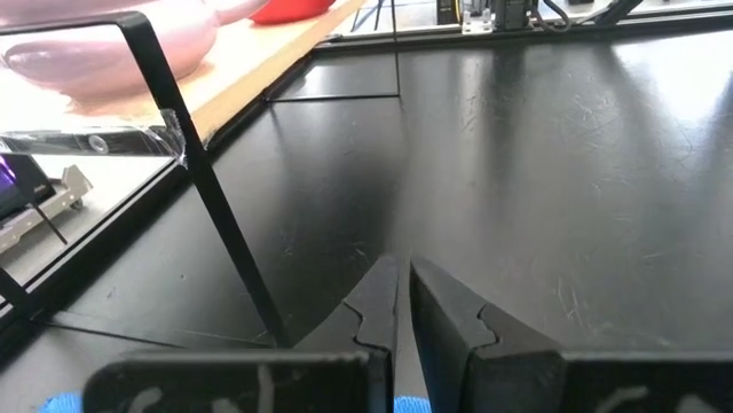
(1) What is the forward (approach-axis) distance from the jaw tips to the lilac mug?
A) 0.4 inches B) 1.1 inches C) 0.7 inches D) 1.7 inches
Solution: D)
(2) Do we move right or left to line up with the lilac mug?
A) left B) right
Solution: A)
(3) vertical gripper-frame offset to the lilac mug?
A) up 2.4 inches B) down 2.4 inches
Solution: A)
